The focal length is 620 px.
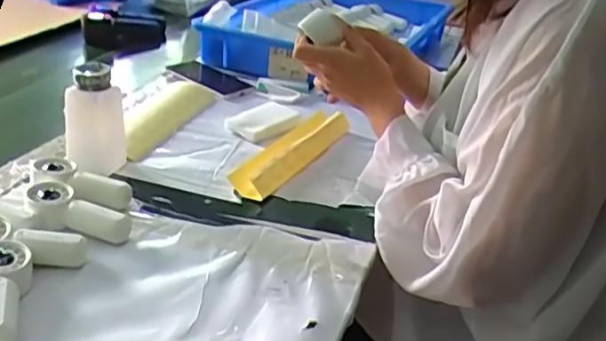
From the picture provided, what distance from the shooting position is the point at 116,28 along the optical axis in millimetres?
1285

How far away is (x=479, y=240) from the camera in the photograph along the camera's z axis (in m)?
0.570

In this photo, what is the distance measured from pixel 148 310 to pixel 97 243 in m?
0.114

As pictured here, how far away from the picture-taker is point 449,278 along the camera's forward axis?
1.977 feet

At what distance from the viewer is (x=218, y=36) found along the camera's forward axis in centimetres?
110.1

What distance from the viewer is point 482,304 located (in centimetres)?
61.6

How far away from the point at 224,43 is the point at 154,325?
68.6 cm

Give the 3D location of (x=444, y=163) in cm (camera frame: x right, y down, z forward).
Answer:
(14.3, -0.7, 63.1)

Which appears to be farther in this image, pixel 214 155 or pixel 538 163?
pixel 214 155

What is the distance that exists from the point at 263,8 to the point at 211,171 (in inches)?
30.06

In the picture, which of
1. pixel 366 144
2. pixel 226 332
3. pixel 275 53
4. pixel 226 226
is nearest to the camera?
pixel 226 332

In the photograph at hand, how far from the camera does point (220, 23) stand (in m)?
1.136

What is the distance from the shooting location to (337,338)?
0.531 m

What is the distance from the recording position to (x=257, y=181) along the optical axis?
0.720m

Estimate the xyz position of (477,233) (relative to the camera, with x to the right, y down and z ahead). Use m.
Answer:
(0.158, 0.058, 0.567)

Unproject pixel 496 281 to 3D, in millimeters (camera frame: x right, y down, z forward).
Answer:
(185, 106, 600)

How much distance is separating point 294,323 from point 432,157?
0.740 feet

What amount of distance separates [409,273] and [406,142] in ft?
0.442

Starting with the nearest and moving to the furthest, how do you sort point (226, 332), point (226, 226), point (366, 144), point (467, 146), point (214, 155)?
point (226, 332) → point (467, 146) → point (226, 226) → point (214, 155) → point (366, 144)

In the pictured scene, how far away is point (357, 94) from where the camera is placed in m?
0.699

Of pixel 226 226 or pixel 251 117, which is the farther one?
pixel 251 117

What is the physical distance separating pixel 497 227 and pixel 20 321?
0.411 metres
